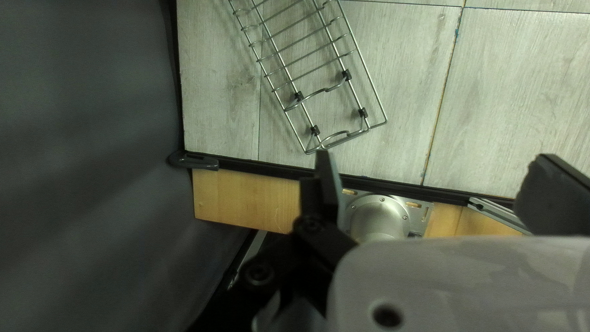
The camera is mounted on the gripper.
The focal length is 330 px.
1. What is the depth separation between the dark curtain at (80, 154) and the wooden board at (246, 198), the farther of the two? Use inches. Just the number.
10.2
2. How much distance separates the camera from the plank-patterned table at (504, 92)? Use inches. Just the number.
20.5
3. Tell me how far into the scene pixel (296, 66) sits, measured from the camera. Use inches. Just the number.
22.6
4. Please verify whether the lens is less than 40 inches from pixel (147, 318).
yes
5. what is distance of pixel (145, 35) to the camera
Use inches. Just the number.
22.1
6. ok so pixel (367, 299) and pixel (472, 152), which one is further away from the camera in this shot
pixel (472, 152)
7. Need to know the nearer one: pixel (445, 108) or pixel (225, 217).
pixel (445, 108)
